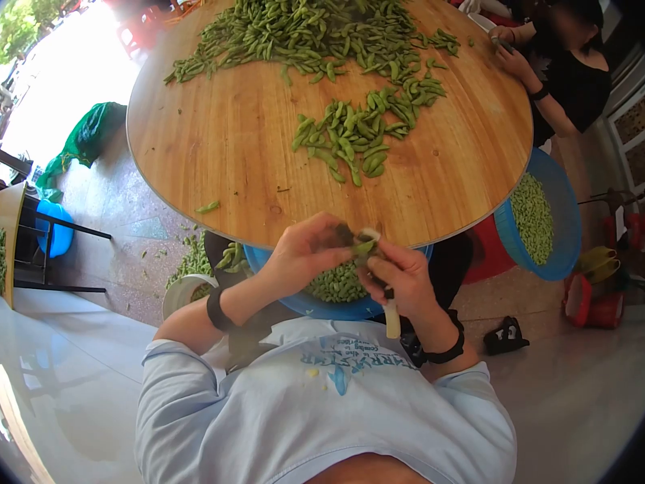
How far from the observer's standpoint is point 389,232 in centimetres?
37.3

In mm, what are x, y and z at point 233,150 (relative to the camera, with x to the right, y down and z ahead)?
(-158, -162, 400)

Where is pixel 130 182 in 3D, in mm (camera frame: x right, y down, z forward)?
(-1221, -373, 1195)

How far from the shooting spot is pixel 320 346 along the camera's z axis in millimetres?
333

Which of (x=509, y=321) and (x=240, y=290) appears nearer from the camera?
(x=240, y=290)

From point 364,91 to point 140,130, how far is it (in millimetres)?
507

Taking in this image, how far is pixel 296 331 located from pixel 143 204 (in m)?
1.31

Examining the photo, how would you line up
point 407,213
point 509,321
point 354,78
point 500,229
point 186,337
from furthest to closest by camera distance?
point 509,321 → point 500,229 → point 354,78 → point 407,213 → point 186,337

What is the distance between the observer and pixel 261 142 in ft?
1.31

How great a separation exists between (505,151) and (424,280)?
1.222 ft

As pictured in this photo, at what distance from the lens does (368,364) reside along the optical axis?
0.936ft

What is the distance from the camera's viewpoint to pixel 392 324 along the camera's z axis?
1.132 ft

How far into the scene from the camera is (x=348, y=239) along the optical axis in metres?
0.31

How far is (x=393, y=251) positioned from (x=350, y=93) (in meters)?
0.32

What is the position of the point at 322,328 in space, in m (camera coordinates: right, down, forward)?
(0.000, 0.149, 0.412)

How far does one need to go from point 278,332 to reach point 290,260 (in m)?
0.23

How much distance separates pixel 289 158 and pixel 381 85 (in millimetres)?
249

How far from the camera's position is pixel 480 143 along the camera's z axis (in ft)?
1.30

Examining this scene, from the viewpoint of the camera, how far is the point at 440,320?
0.961 feet

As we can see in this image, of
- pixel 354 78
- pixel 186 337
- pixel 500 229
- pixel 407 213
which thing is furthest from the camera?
pixel 500 229

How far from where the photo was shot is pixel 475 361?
0.32 metres

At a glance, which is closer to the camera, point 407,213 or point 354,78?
point 407,213
